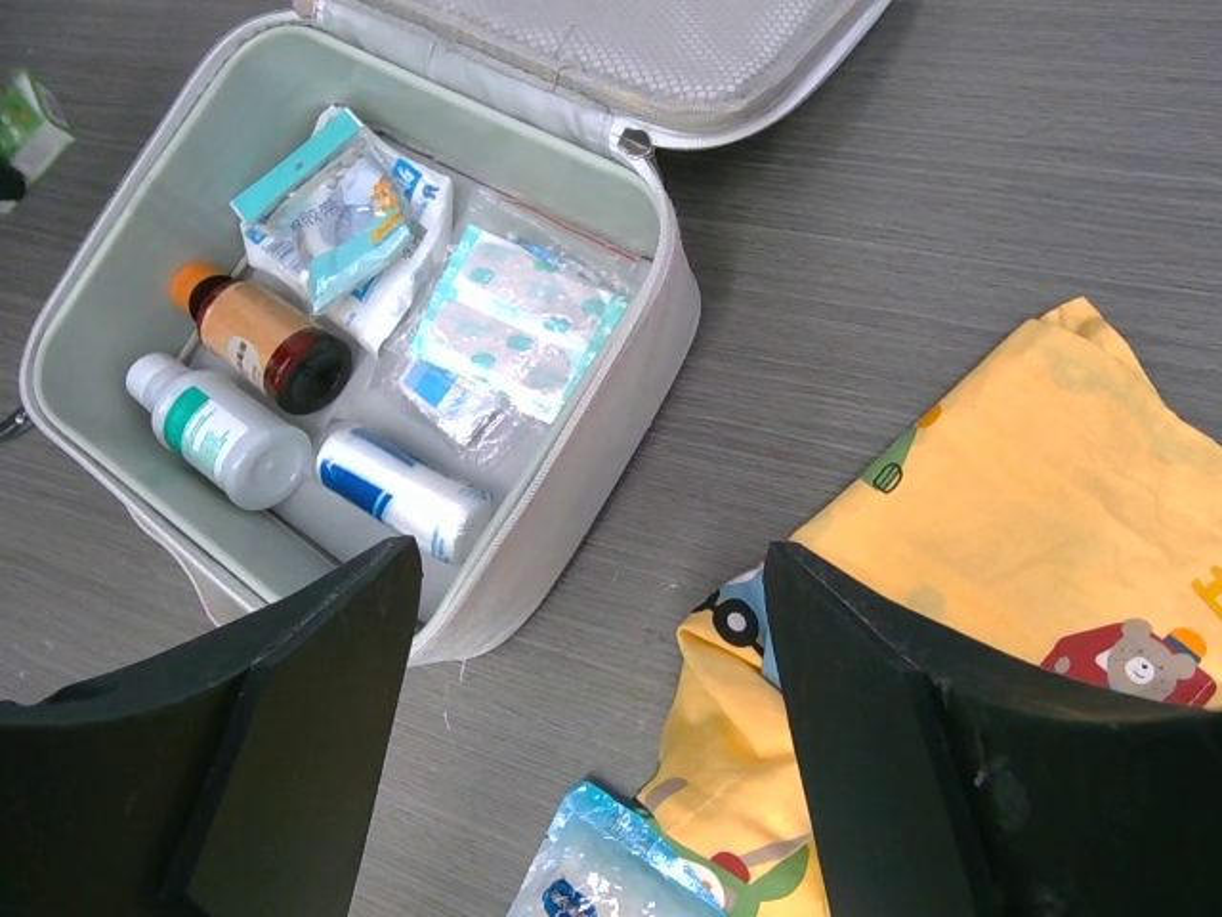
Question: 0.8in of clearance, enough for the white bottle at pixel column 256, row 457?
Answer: no

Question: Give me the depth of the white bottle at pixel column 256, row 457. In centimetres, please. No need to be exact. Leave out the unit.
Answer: 35

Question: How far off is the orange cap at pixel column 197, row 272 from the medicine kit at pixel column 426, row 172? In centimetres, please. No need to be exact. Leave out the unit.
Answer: 13

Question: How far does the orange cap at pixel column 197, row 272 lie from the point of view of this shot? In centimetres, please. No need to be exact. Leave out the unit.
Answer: 38

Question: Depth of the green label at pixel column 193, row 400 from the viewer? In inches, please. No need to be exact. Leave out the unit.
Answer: 14

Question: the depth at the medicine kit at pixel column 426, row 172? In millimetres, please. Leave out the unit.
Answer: 377

